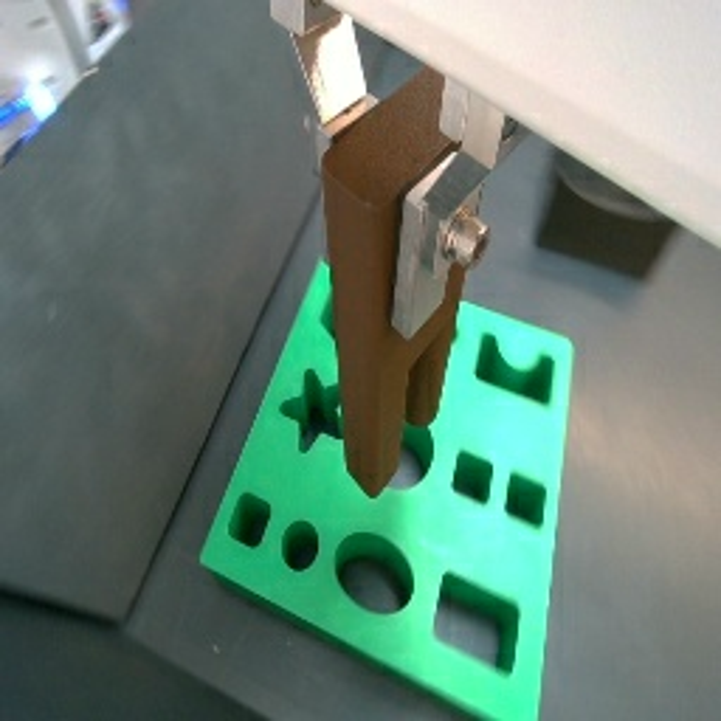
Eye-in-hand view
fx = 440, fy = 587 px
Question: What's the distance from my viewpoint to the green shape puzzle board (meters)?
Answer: 0.317

